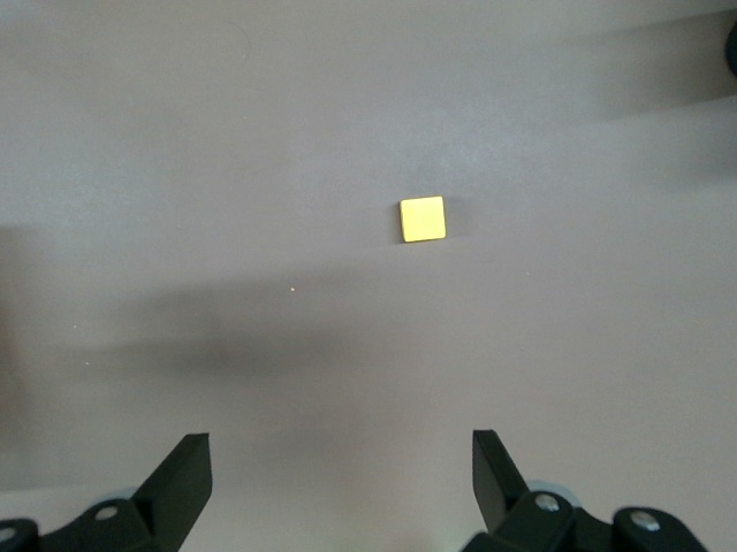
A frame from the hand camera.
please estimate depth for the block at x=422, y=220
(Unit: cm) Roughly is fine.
about 53 centimetres
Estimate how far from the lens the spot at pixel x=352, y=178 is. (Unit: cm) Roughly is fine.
about 57 centimetres
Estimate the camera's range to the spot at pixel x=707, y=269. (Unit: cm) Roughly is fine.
about 57 centimetres
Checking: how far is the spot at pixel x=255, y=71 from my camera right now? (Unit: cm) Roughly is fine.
about 55 centimetres
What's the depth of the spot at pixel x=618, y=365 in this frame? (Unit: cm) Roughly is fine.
about 59 centimetres
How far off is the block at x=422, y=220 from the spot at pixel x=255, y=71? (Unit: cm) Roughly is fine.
about 28 centimetres
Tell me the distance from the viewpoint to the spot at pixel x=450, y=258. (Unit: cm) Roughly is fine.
about 58 centimetres
